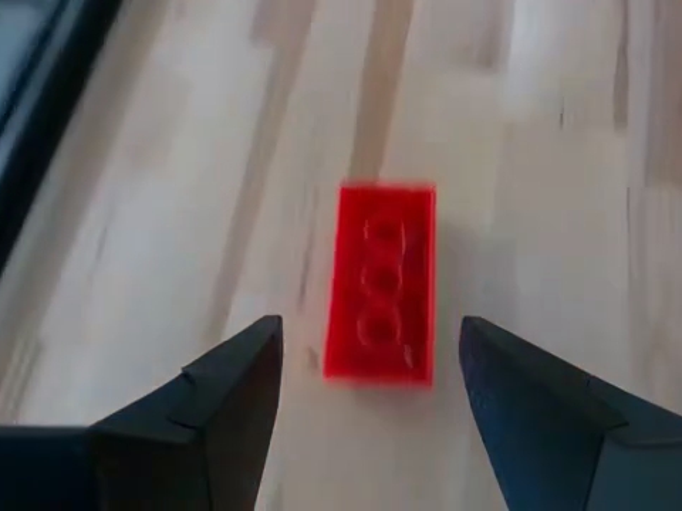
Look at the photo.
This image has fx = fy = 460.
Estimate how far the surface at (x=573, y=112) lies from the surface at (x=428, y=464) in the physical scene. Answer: About 14.4 cm
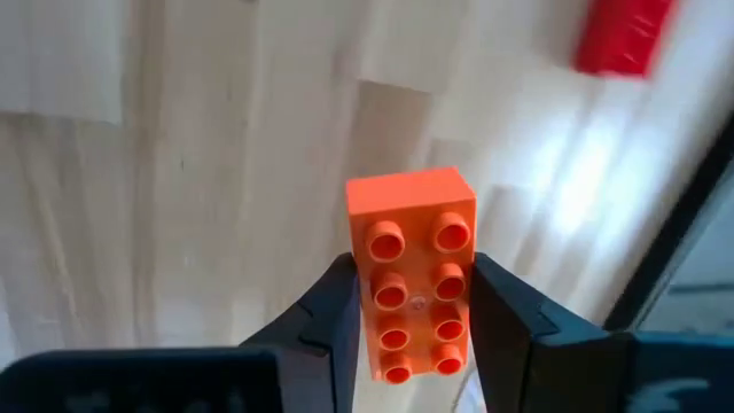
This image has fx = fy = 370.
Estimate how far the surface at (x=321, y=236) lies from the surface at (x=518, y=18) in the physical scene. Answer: About 13.9 cm
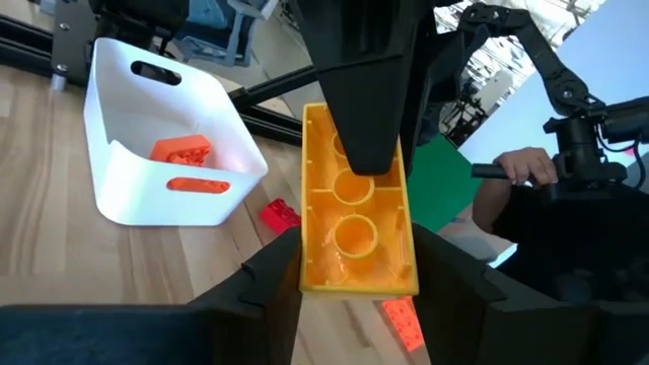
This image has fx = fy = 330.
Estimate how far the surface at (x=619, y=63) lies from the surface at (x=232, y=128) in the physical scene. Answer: About 128.1 cm
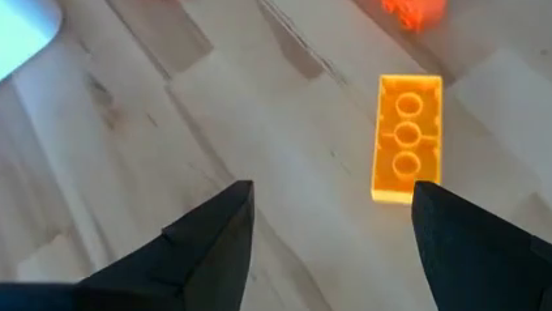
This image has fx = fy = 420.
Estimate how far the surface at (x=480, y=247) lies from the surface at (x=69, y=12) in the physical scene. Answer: About 34.9 cm
